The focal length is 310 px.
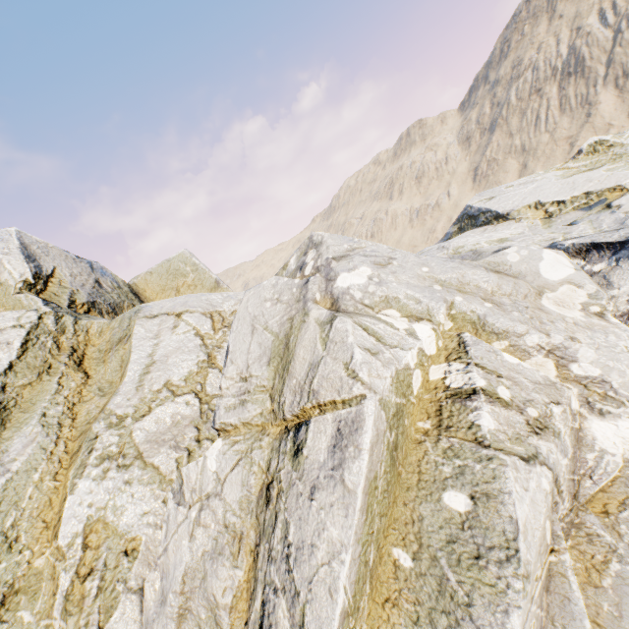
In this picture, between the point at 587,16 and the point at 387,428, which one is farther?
the point at 587,16

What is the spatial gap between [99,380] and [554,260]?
34.3 feet

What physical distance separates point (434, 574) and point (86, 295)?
38.5ft

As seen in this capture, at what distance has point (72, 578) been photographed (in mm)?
5305

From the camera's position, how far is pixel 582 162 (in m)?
14.9

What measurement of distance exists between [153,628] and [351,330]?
5440 millimetres

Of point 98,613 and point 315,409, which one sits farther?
point 98,613

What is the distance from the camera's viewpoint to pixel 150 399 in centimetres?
738

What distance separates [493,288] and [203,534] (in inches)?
244

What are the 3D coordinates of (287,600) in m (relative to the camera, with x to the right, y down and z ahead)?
(-0.31, 3.30, 3.62)

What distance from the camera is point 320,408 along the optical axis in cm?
445

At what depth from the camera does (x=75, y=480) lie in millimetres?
6215

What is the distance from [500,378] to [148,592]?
6.45 meters

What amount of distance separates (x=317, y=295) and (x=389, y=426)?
2844 millimetres

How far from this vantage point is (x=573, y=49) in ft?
157

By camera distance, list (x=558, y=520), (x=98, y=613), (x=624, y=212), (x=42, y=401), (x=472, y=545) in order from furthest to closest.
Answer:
(x=624, y=212) > (x=42, y=401) > (x=98, y=613) > (x=558, y=520) > (x=472, y=545)

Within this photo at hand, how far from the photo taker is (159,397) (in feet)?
24.4

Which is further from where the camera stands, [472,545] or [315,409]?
[315,409]

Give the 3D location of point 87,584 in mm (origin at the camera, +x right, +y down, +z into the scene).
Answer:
(-3815, 4544, 5297)

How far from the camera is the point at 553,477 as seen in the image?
3447 millimetres

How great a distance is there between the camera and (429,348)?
4754 millimetres

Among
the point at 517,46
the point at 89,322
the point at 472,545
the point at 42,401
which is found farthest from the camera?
the point at 517,46

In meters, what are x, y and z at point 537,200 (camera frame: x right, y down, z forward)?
(9.86, -5.07, 13.93)
